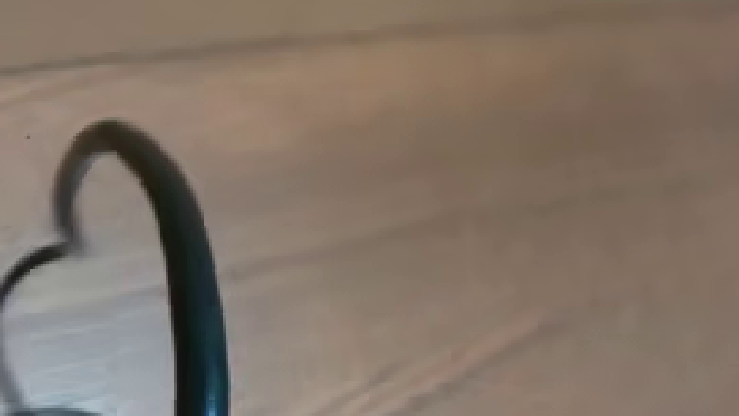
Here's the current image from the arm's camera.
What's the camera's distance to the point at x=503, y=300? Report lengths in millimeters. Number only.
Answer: 668
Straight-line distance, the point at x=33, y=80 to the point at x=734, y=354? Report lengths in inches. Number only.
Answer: 22.9
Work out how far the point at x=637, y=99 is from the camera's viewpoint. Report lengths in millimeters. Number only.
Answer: 857
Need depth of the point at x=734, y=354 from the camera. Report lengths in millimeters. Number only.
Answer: 761
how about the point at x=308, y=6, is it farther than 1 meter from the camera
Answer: no
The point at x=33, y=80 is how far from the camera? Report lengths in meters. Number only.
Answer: 0.556
